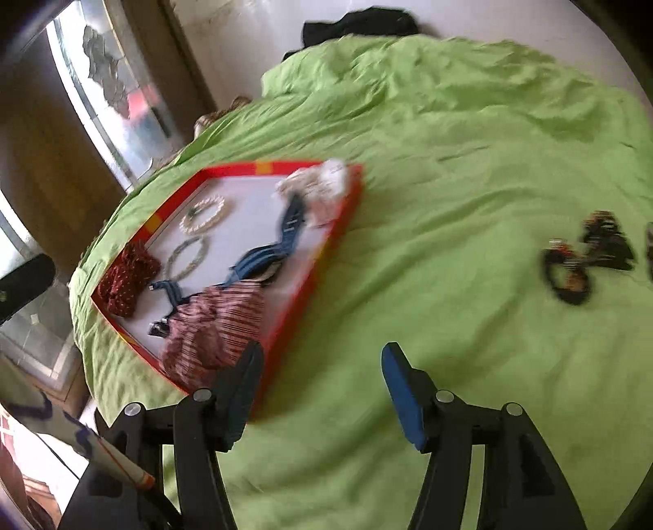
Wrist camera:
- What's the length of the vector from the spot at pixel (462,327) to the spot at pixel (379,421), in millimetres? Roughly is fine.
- roughly 80 millimetres
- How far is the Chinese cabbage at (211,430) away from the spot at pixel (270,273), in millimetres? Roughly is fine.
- can't see any Chinese cabbage
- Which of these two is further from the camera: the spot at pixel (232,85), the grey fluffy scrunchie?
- grey fluffy scrunchie not visible
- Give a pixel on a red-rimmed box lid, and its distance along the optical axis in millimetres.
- (347,212), 225 millimetres
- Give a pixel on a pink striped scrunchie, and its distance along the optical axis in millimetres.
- (216,330), 154 millimetres
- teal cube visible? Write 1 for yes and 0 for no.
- 0
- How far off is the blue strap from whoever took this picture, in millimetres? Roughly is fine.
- roughly 201 millimetres
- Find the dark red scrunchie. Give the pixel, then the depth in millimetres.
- (126,281), 212 millimetres
